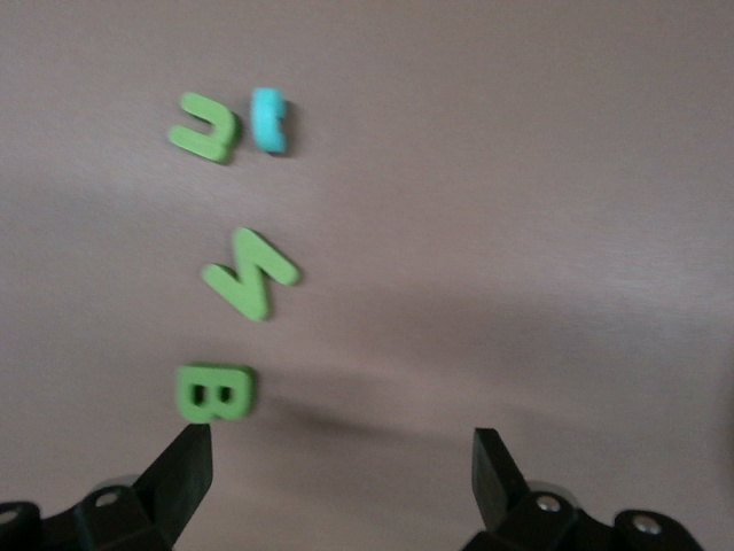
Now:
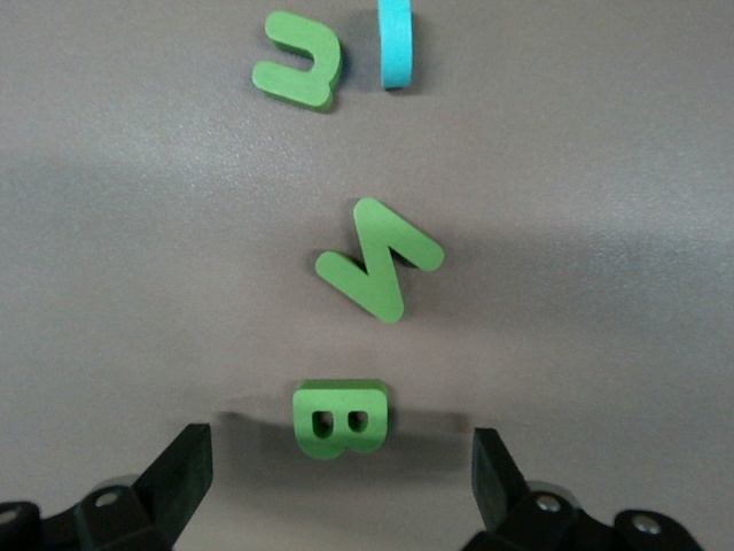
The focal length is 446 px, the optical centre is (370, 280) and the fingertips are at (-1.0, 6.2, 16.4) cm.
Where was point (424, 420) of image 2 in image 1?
[282, 399]
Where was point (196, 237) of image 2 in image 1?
[118, 245]
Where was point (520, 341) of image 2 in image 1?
[356, 345]
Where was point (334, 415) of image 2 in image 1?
[207, 389]
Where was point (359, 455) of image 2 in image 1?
[227, 420]
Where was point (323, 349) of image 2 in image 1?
[204, 336]
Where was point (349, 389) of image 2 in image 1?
[220, 369]
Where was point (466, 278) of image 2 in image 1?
[316, 293]
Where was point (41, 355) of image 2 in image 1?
out of view
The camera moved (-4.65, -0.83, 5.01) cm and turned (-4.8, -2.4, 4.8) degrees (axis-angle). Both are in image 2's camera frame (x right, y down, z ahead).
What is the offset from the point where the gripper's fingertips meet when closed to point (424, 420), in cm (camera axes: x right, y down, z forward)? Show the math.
Same point in image 1: (282, 399)
Lens distortion: small
With the camera's turn undone = (282, 399) rotated by (4.8, 2.4, -4.8) degrees = (311, 365)
Shift in x = 311 - 424 = -113 px
Pixels from centre = 311 - 370 = -59 px
Depth = (focal length · move right - pixels from centre · move ahead) / shift = (446 · (-4.65) - (-59) · 5.01) / (-113) = (-2073.9 - (-295.59)) / (-113) = -1778.31 / (-113) = 15.7 cm
Right of the camera = (x - centre x) · depth / focal length = (424 - 370) · 15.7 / 446 = 1.9 cm
Down from the camera = (y - centre y) · depth / focal length = (420 - 280) · 15.7 / 446 = 4.9 cm
From the fingertips = (right, down, depth) - fingertips = (1.9, 4.9, 15.7) - (-1.0, 6.2, 16.4) = (2.9, -1.3, -0.7) cm
Is that point where the fingertips would close? maybe
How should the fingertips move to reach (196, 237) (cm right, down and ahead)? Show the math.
Same point in image 1: (118, 245)
Lens distortion: small
With the camera's turn undone = (118, 245) rotated by (4.8, 2.4, -4.8) degrees = (137, 229)
Shift in x = 137 - 196 = -59 px
Pixels from centre = 137 - 370 = -233 px
Depth = (focal length · move right - pixels from centre · move ahead) / shift = (446 · (-4.65) - (-233) · 5.01) / (-59) = (-2073.9 - (-1167.33)) / (-59) = -906.57 / (-59) = 15.4 cm
Right of the camera = (x - centre x) · depth / focal length = (196 - 370) · 15.4 / 446 = -6.0 cm
Down from the camera = (y - centre y) · depth / focal length = (237 - 280) · 15.4 / 446 = -1.5 cm
From the fingertips = (right, down, depth) - fingertips = (-6.0, -1.5, 15.4) - (-1.0, 6.2, 16.4) = (-5.0, -7.7, -1.0) cm
Is that point where the fingertips would close? no
